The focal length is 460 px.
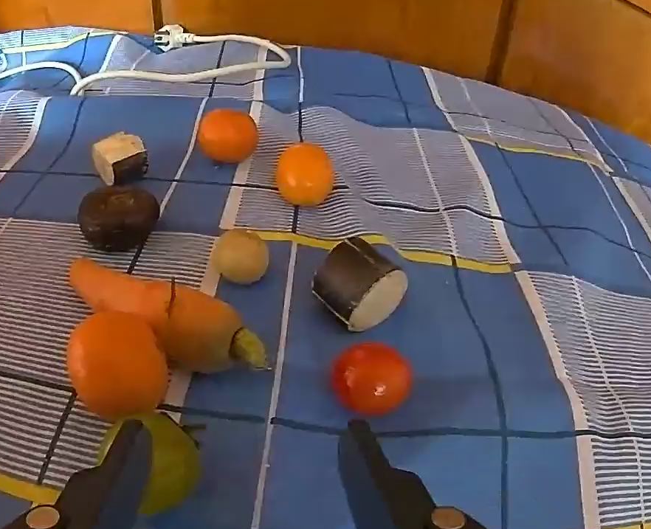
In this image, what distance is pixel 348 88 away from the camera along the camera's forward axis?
0.396m

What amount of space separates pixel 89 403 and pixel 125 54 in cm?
39.8

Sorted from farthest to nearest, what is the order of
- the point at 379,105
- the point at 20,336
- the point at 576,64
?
1. the point at 576,64
2. the point at 379,105
3. the point at 20,336

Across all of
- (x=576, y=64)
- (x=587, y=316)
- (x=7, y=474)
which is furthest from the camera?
(x=576, y=64)

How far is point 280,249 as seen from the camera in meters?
0.237

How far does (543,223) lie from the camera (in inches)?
11.45

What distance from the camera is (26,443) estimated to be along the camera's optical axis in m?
0.134

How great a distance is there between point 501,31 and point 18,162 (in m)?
0.512

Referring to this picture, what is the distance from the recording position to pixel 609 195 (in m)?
0.343

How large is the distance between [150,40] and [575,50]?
1.674ft

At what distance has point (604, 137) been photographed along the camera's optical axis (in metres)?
0.447

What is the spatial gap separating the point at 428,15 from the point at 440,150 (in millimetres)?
224

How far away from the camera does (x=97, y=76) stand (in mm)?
309

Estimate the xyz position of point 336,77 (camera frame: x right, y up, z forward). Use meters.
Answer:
(0.016, 0.179, 0.408)

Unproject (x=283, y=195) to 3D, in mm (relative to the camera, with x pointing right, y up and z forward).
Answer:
(-24, 41, 264)

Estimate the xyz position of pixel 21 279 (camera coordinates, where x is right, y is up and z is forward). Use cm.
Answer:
(-15.5, -0.5, 19.5)

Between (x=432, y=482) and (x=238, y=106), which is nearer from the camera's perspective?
(x=432, y=482)

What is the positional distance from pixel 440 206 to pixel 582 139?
262 mm

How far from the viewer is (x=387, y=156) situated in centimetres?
32.1

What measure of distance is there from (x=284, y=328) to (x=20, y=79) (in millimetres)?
409

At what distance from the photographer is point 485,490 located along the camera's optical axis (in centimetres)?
14.9

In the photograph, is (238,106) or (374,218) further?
(238,106)

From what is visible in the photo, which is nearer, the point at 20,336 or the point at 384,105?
the point at 20,336
